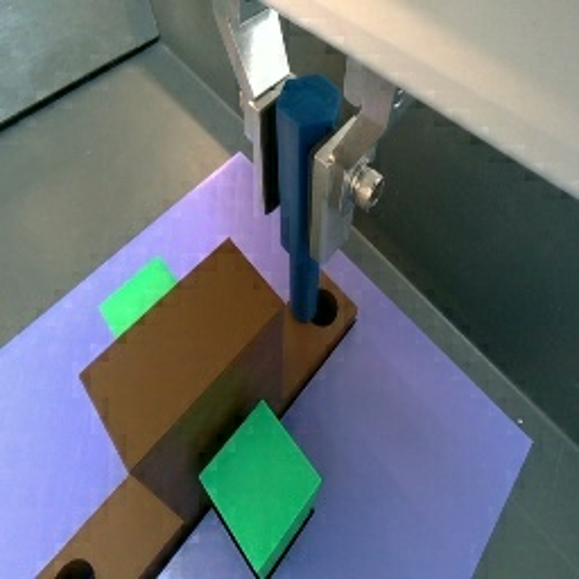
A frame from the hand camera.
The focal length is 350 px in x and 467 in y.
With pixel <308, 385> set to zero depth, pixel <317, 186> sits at -7.1 centimeters.
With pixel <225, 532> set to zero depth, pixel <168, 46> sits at 25.6 centimeters.
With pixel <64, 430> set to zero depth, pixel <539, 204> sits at 2.9 centimeters.
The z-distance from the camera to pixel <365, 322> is 20.7 centimeters.
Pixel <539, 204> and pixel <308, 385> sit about 15.8 centimeters from each other.
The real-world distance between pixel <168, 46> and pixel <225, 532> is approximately 40.9 centimeters.
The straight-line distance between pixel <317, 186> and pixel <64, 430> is 15.8 centimeters.
